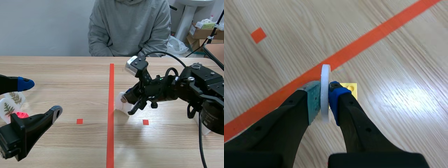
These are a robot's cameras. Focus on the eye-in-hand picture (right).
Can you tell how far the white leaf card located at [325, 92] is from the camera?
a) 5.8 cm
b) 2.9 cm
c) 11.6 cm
c)
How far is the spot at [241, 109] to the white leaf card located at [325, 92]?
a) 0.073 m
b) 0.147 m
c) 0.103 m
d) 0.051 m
b)
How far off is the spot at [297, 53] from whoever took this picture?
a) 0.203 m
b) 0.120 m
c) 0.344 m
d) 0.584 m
a)
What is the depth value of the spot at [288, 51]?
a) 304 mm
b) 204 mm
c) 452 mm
b)
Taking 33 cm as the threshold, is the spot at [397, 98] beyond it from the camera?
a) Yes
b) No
b)
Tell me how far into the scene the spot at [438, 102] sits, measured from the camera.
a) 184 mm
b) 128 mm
a)
